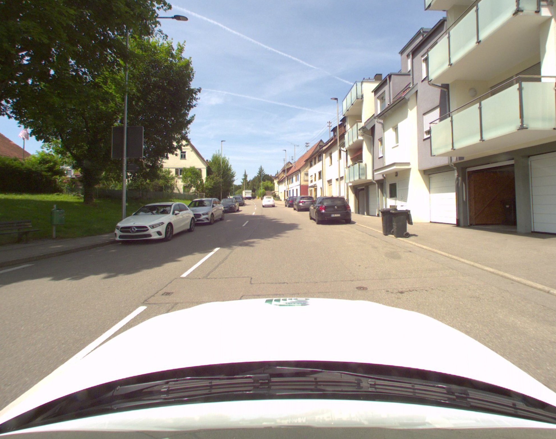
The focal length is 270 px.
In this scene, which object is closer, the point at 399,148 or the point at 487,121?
the point at 487,121

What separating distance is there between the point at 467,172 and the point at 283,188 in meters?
51.5

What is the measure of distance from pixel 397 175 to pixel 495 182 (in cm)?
430

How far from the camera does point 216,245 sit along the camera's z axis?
354 inches

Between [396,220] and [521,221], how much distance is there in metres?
3.54

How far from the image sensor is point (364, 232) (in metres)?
10.6

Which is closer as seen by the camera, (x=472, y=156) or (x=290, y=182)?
(x=472, y=156)

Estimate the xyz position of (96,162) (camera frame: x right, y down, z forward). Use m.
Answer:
(-11.59, -3.63, 17.52)

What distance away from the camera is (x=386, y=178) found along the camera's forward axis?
15562 mm

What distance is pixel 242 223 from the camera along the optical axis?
16047 millimetres

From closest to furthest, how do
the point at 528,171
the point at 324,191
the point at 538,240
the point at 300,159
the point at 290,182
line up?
the point at 538,240 → the point at 528,171 → the point at 324,191 → the point at 290,182 → the point at 300,159

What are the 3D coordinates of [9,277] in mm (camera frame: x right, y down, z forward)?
(-5509, 1160, 5879)

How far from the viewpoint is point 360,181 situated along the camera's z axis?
2043cm

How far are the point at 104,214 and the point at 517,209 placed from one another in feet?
61.1

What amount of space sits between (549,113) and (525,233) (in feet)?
11.4

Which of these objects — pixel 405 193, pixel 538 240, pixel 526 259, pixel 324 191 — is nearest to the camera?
pixel 526 259

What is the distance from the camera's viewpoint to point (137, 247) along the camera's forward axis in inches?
361

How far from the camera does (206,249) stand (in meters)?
8.37

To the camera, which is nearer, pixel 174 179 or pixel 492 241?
pixel 492 241

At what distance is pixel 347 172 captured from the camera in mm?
21310

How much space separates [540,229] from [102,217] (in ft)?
59.2

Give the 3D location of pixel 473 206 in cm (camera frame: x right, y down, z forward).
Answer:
(775, -51, 1070)

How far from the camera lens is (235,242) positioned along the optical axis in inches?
369
